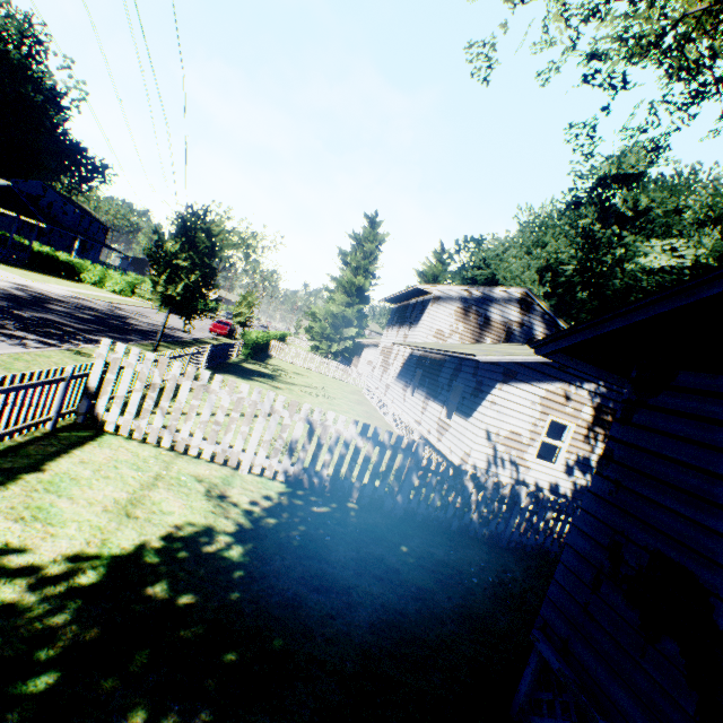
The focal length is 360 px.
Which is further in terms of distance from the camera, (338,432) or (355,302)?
(355,302)

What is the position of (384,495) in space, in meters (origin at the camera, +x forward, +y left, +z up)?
(8.70, -0.56, -3.22)

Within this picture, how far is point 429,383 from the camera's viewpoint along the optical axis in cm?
1689

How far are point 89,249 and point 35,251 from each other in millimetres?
26084

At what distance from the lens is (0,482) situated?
5145mm

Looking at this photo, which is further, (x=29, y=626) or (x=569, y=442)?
(x=569, y=442)

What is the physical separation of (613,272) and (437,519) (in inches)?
1012

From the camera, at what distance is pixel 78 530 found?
4793 millimetres

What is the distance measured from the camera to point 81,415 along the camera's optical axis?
7543mm

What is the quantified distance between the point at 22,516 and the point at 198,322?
41350 millimetres

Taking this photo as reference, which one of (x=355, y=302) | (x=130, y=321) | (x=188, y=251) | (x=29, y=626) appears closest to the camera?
(x=29, y=626)

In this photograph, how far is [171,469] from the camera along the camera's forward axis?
720cm

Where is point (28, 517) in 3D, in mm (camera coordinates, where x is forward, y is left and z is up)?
(4703, 4328, -2036)

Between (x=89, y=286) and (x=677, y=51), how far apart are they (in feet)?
159

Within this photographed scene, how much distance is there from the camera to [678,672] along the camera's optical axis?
3.01 metres

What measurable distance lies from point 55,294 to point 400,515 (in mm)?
27884

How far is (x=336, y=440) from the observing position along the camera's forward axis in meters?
8.37

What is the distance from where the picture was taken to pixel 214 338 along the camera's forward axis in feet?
103

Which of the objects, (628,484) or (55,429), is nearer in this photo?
(628,484)

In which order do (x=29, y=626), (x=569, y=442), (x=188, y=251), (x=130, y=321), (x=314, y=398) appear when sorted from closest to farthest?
1. (x=29, y=626)
2. (x=569, y=442)
3. (x=188, y=251)
4. (x=314, y=398)
5. (x=130, y=321)

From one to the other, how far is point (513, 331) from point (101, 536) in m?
21.8

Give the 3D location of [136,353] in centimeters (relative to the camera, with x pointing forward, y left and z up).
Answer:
(759, 473, 18)

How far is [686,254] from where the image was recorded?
2634cm
